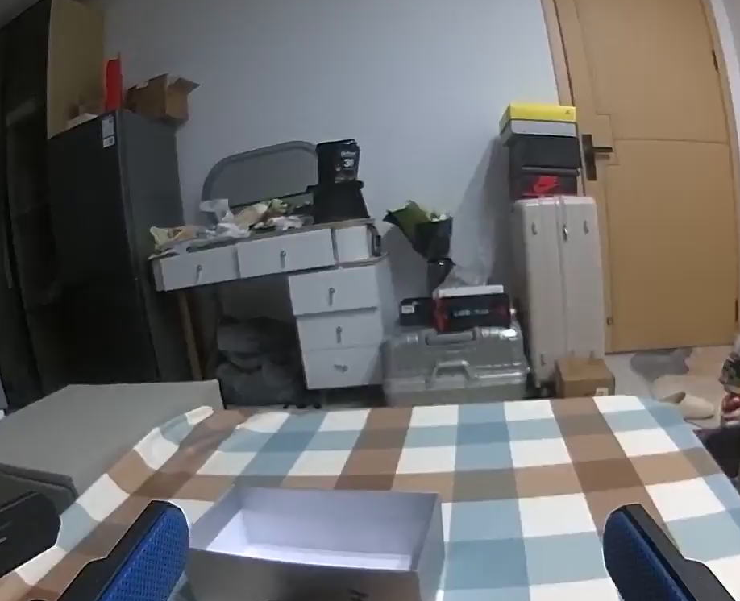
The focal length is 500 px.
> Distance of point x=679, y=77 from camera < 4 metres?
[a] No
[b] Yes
[b]
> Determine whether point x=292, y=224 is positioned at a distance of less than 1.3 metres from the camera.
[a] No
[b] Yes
[a]
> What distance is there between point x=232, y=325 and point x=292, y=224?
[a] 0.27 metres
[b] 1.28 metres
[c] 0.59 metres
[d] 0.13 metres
[c]
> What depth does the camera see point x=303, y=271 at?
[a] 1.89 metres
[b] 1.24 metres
[a]
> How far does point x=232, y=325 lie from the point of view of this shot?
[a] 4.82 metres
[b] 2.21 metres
[b]
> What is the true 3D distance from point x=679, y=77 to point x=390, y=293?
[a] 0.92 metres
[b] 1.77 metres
[b]
